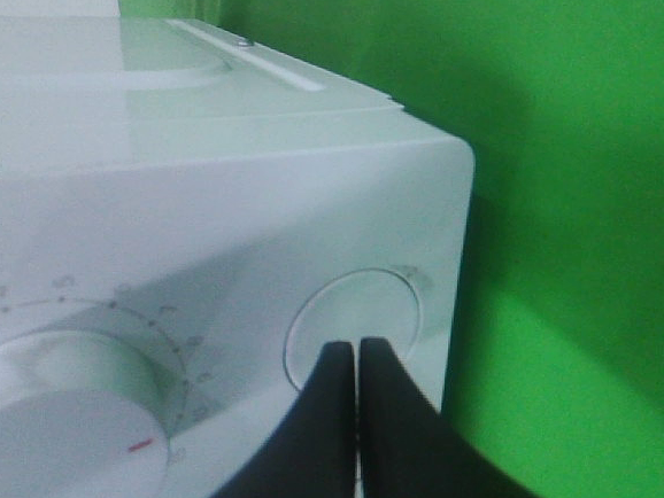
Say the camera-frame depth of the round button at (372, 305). Roughly 0.130 m.
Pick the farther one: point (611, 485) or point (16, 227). Point (611, 485).
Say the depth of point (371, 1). Roughly 0.184 m.
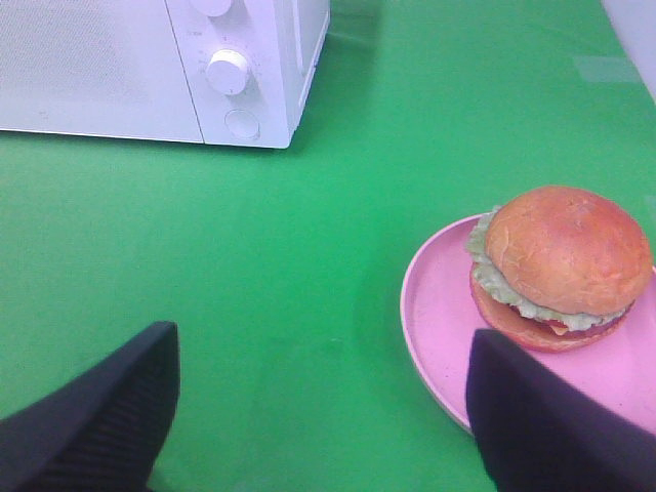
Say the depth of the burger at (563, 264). Roughly 0.293 m.
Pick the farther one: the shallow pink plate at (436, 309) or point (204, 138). Point (204, 138).
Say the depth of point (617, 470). Roughly 0.072 m.
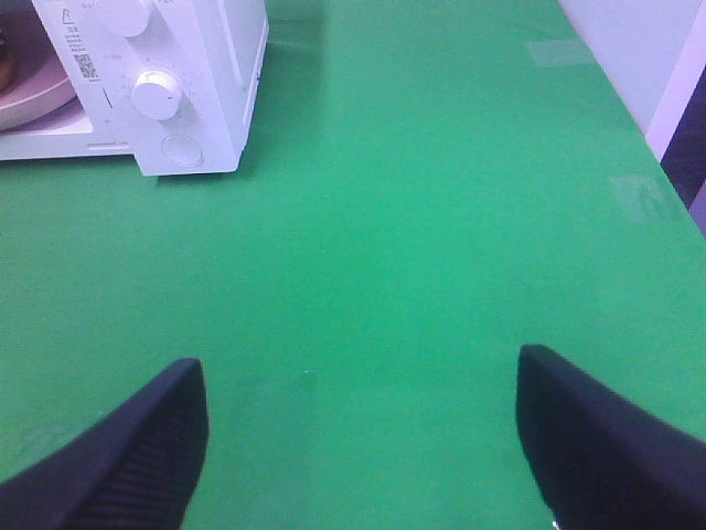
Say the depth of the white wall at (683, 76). Roughly 0.509 m.
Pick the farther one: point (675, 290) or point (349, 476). Point (675, 290).
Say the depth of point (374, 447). Roughly 0.361 m.
